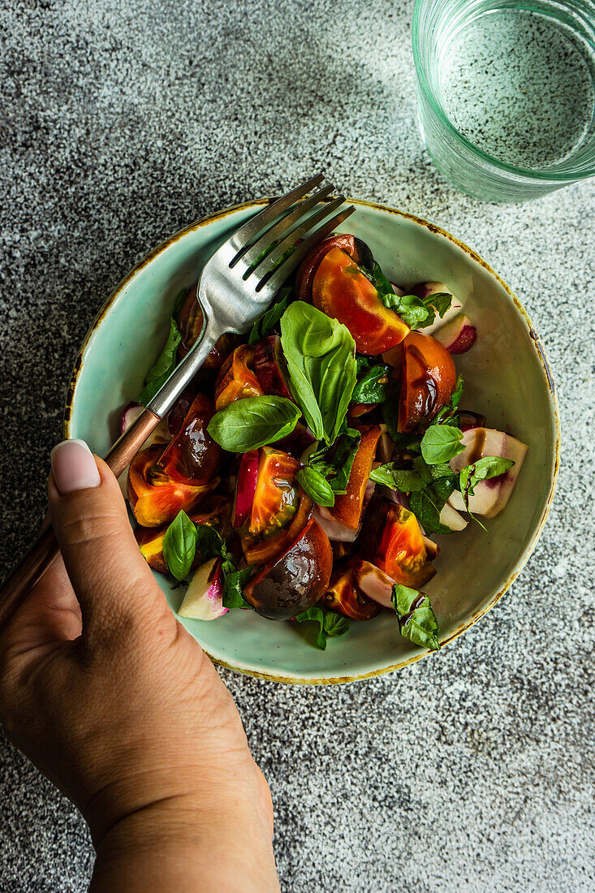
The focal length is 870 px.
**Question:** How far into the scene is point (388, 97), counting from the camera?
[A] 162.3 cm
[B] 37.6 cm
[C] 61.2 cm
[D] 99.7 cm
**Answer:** [B]

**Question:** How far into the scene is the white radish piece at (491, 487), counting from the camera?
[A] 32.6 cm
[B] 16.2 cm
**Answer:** [A]

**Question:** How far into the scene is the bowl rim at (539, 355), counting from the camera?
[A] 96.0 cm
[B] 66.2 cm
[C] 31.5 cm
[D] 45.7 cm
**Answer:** [C]

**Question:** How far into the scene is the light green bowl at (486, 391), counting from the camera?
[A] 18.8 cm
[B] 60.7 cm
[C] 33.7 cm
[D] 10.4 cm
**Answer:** [C]

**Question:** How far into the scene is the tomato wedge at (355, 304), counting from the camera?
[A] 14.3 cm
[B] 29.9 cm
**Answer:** [B]

